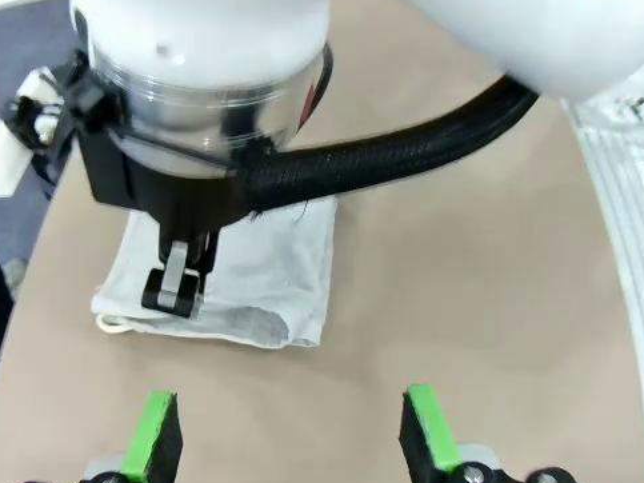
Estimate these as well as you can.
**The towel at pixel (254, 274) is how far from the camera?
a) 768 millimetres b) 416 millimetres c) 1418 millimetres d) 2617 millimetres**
b

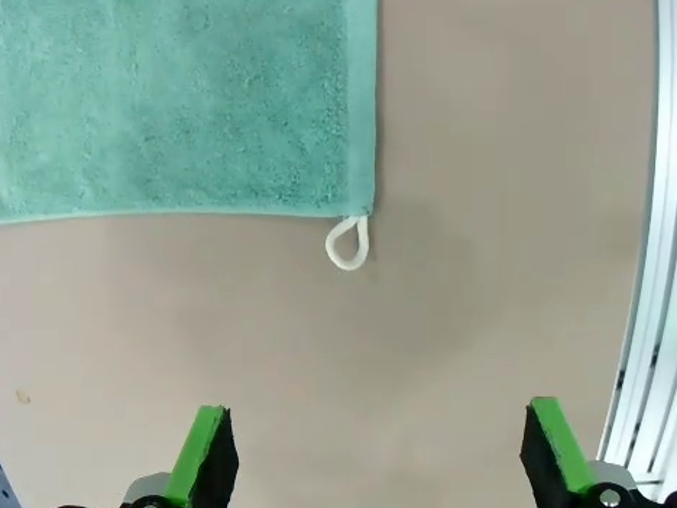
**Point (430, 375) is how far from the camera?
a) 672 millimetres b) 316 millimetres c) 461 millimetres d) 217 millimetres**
b

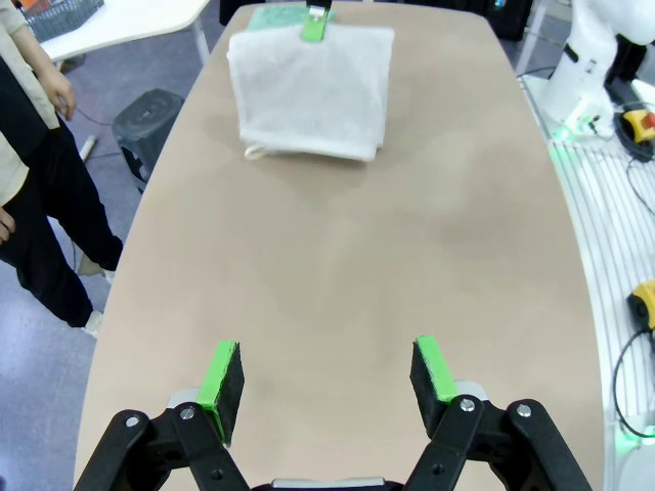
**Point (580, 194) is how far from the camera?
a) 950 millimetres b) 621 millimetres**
b

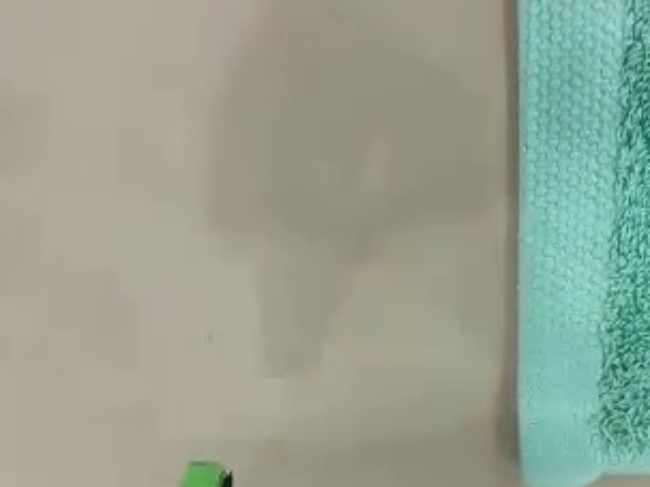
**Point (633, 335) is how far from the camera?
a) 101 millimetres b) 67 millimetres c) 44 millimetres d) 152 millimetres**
d

